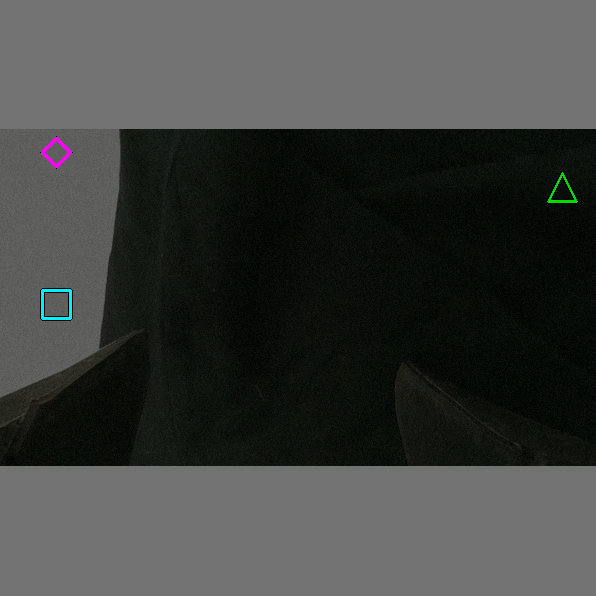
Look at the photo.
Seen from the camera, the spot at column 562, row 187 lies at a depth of 12 centimetres.
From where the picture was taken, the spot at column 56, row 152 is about 23 centimetres away.
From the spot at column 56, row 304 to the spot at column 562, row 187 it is 24 centimetres.
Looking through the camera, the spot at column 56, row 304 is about 25 centimetres away.
